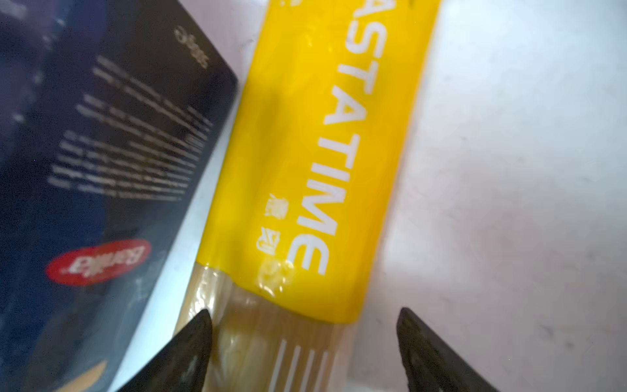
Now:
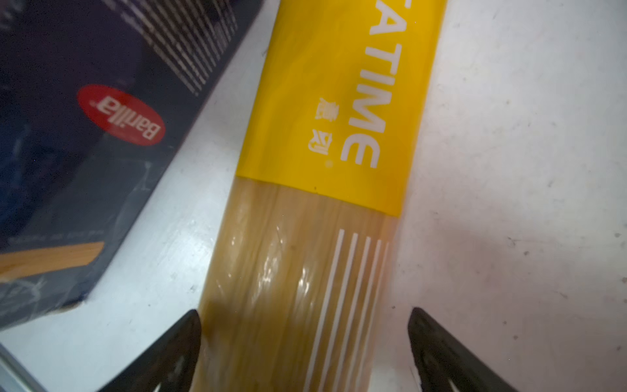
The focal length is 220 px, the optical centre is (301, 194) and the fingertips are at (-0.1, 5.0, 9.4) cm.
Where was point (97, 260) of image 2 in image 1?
[103, 376]
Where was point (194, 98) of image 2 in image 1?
[178, 202]
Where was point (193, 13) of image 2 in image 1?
[157, 144]
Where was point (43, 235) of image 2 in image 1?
[39, 389]
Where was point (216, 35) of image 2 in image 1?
[189, 144]
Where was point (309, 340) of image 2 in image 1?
out of view
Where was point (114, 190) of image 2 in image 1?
[105, 319]
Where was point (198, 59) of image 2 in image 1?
[173, 173]
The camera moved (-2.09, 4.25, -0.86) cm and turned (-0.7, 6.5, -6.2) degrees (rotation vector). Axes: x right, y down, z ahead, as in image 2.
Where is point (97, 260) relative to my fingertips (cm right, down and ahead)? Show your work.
Match in image 1: (103, 376)
Lens distortion: small
Without the rotation = (103, 376) rotated by (0.7, -6.5, 6.2) degrees = (33, 368)
Shift in y = 368 − 260 = 108 px
Pixels from centre = 368 − 194 = 174 px
Depth = (focal length × move down − pixels from centre × move ahead) ÷ shift = (220 × 4.25 − 174 × (-0.86)) ÷ 108 = (935 − (-149.64)) ÷ 108 = 1084.64 ÷ 108 = 10.0 cm
Right of the camera ≈ -9.3 cm
Down from the camera ≈ 2.8 cm
From the fingertips = (right, down, depth) − fingertips = (-9.3, 2.8, 10.0) − (-0.1, 5.0, 9.4) = (-9.2, -2.2, 0.6) cm
Between the fingers? no
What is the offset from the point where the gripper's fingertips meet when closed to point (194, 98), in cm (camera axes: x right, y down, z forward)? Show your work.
Match in image 1: (178, 202)
Lens distortion: small
Without the rotation = (178, 202) rotated by (0.7, -6.5, 6.2) degrees = (143, 184)
Shift in y = 184 − 98 = 86 px
Pixels from centre = 184 − 194 = -10 px
Depth = (focal length × move down − pixels from centre × move ahead) ÷ shift = (220 × 4.25 − (-10) × (-0.86)) ÷ 86 = (935 − 8.6) ÷ 86 = 926.4 ÷ 86 = 10.8 cm
Right of the camera ≈ -5.2 cm
Down from the camera ≈ -4.5 cm
From the fingertips = (right, down, depth) − fingertips = (-5.2, -4.5, 10.8) − (-0.1, 5.0, 9.4) = (-5.1, -9.5, 1.4) cm
Between the fingers? no
